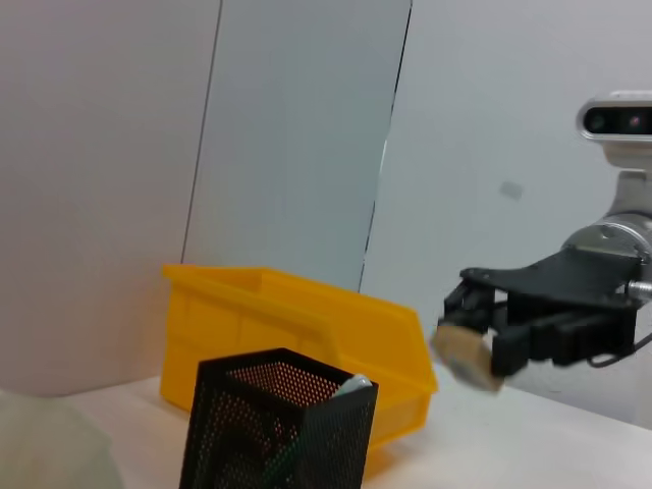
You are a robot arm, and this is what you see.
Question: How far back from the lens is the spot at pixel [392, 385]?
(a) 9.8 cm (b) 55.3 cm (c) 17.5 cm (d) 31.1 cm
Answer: (b)

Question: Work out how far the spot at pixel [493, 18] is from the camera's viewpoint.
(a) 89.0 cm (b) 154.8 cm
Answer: (a)

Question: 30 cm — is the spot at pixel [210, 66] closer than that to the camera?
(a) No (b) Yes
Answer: (a)

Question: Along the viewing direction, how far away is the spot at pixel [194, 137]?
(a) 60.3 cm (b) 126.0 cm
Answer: (a)

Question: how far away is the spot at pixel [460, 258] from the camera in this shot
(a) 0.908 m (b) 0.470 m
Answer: (a)

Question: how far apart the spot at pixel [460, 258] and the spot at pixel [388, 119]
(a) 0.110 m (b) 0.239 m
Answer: (b)

